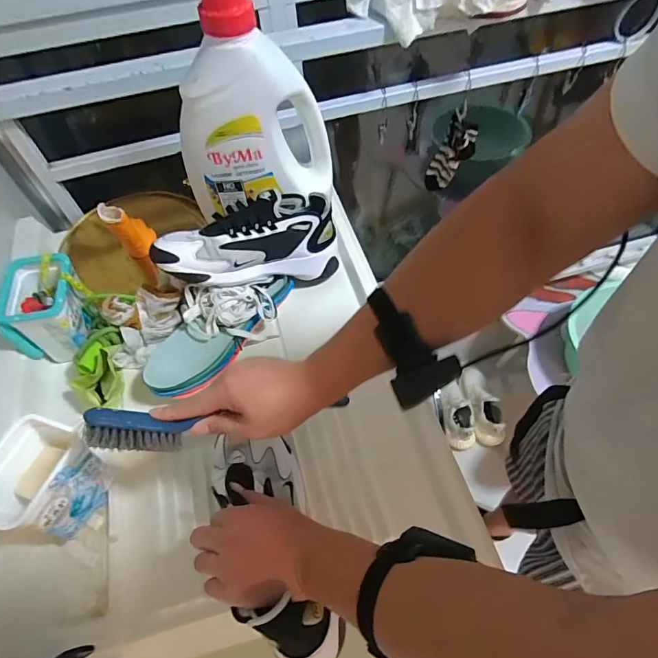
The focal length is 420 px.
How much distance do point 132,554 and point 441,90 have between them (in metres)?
1.01

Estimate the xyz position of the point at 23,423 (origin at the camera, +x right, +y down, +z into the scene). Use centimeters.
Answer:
(-36.2, 11.5, 50.3)

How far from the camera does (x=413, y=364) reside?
39.8 cm

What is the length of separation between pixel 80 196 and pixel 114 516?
25.96 inches

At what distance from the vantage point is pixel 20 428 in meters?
0.50

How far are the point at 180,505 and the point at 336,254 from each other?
46.5 cm

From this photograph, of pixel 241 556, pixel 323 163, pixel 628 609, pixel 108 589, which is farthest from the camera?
pixel 323 163

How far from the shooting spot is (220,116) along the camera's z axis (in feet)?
2.03

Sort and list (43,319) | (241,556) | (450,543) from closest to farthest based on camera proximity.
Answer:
(450,543)
(241,556)
(43,319)

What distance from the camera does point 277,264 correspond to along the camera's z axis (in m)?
0.70

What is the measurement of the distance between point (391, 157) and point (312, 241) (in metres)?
1.45

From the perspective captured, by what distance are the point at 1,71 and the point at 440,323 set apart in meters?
0.93

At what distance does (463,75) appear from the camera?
931 mm

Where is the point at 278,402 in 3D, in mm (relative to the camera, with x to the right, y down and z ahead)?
(-50, 75, 418)

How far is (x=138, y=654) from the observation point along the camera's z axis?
0.47m

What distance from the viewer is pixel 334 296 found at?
75.0 cm

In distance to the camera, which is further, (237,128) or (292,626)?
(237,128)

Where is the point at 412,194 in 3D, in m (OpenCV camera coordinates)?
(0.405, -0.630, 2.125)

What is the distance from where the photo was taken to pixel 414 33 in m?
0.81

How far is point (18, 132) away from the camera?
811 millimetres

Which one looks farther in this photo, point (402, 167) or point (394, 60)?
point (402, 167)

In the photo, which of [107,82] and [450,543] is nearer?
[450,543]

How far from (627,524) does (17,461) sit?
2.134ft
